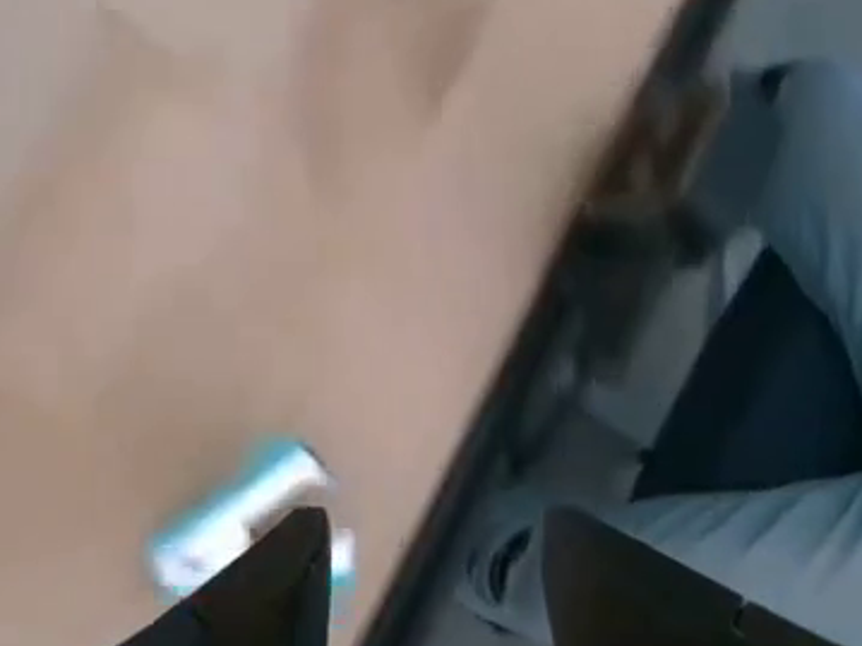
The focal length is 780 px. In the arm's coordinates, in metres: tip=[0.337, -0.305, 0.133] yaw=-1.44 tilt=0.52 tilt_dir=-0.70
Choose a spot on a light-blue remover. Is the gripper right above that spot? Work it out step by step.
Light-blue remover: pixel (248, 512)
Going straight down, the gripper lands at: (233, 472)
Error right in the picture ≈ 0.003 m
Error up in the picture ≈ -0.011 m
Picture right, in the arm's axes = (cos(yaw), sin(yaw)) = (cos(-1.44), sin(-1.44)) = (0.130, -0.991)
Picture up, in the arm's axes = (-sin(yaw), cos(yaw)) = (0.991, 0.130)
Move = error right × picture right + error up × picture up = 0.003 × (0.130, -0.991) + (-0.011) × (0.991, 0.130) = (-0.011, -0.004) m
Goal = tip + move = (0.337, -0.305) + (-0.011, -0.004) = (0.326, -0.309) m
Distance to move = √((-0.011)² + (-0.004)²) = 0.012 m
Lined up (within 0.02 m)? 0.012 < 0.02, so yes
